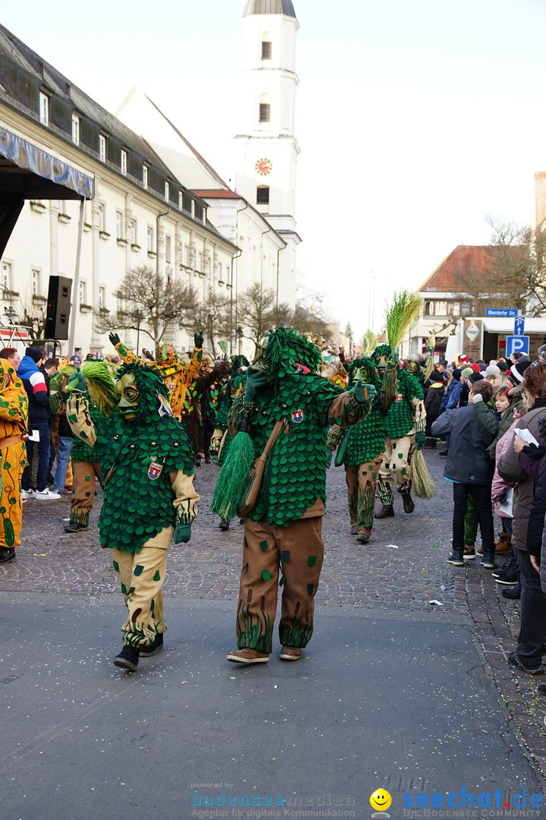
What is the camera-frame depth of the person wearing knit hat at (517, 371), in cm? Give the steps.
Edge pixels: (525, 359), (513, 386)
Real size across the view ≈ 27.5 cm
Size in the image = √((525 − 513)² + (386 − 359)²) = 30 px
Focal length ≈ 850 px
Depth = focal length × real size ÷ size in the image = 850 × 27.5 ÷ 30 = 779.2 cm
